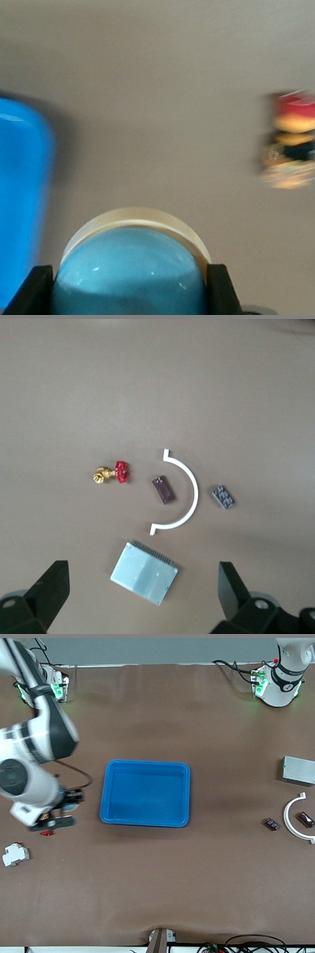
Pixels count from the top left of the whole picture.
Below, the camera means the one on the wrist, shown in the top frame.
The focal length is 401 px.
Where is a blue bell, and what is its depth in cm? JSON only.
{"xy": [129, 305], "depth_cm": 12.4}
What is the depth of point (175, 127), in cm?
35.2
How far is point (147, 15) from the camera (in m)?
0.322
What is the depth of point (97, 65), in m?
0.335
